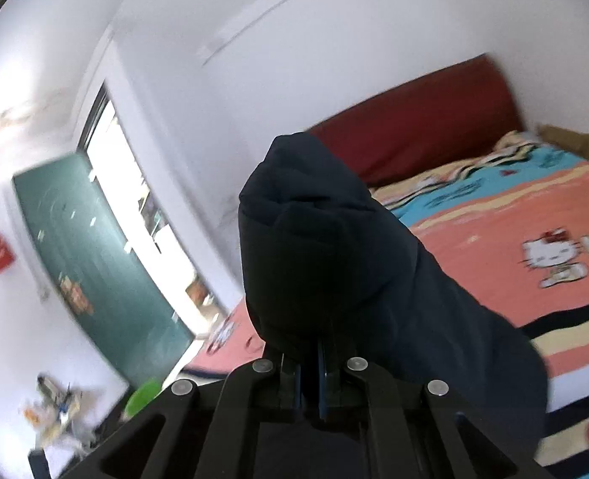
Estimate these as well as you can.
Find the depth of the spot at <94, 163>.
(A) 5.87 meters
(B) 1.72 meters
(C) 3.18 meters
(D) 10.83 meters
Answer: (B)
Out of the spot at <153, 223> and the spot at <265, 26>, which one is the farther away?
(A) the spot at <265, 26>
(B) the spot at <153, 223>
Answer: (B)
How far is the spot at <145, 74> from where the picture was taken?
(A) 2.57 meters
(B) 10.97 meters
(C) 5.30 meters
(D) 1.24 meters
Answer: (D)
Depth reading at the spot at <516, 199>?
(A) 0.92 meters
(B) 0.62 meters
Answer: (B)
